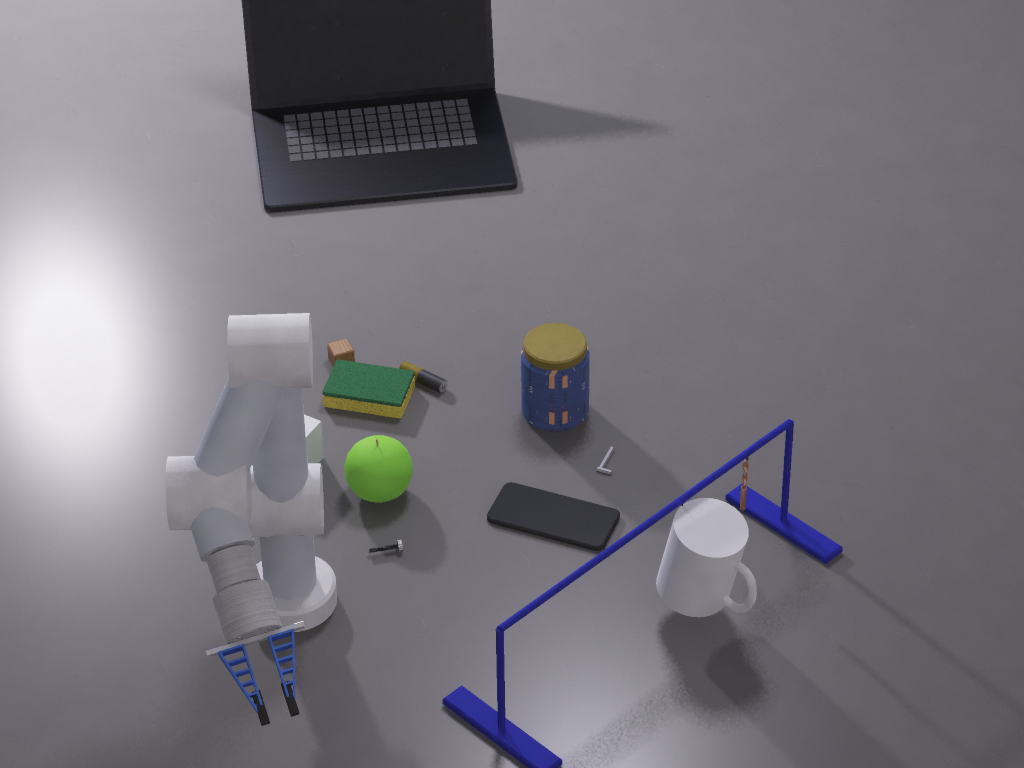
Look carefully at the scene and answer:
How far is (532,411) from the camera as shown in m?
3.630

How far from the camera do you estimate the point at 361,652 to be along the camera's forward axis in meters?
3.358

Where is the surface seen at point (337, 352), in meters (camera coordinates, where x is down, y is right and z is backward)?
(-0.040, -0.223, -3.724)

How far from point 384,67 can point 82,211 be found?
486mm

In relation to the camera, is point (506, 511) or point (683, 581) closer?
point (683, 581)

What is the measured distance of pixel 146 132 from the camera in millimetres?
4139

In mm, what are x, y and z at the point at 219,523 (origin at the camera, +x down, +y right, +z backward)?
(151, -317, -3158)

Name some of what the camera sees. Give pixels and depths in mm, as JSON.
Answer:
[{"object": "sponge", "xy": [368, 388], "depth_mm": 3671}, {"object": "battery", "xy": [426, 377], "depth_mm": 3700}]

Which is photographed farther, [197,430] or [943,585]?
[197,430]

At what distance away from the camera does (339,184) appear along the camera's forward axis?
4020mm

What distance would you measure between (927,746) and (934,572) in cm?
27.8

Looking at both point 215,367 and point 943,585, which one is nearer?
point 943,585

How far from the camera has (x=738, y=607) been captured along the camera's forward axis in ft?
10.919

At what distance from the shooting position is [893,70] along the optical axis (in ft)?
13.894

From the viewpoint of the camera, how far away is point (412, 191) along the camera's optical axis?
400.6cm

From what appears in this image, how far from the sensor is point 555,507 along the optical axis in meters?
3.527

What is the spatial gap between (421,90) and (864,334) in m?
0.794

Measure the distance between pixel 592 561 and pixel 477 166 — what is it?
97.6cm
